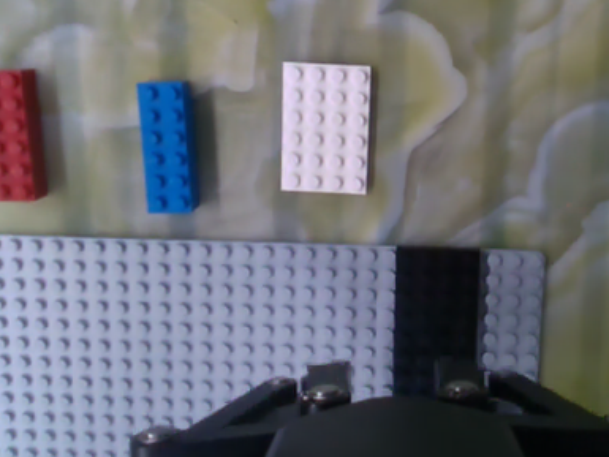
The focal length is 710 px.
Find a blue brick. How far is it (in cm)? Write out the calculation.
Location: (168, 151)
Endpoints: (163, 83), (174, 212)
Size in pixels = sqrt((174 - 163)^2 + (212 - 83)^2) = 129 px
Actual size: about 4.7 cm
Distance from the camera = focal length * actual size / size in pixels = 710 * 4.7 / 129 = 25.9 cm
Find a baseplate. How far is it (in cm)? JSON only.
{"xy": [79, 339], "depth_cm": 28.2}
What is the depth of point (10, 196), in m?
0.263
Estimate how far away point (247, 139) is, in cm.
26.8
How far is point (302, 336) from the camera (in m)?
0.279
